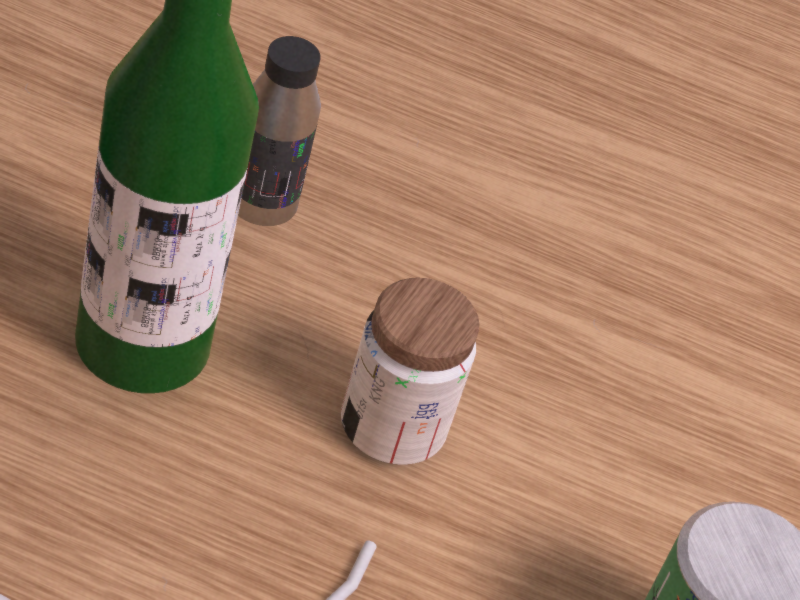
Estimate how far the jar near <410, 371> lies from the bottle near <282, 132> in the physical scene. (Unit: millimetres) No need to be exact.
184 millimetres

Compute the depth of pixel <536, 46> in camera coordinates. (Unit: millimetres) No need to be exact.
1370 millimetres

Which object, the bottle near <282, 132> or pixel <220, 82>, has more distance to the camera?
the bottle near <282, 132>

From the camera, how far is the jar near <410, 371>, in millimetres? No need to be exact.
1045 millimetres

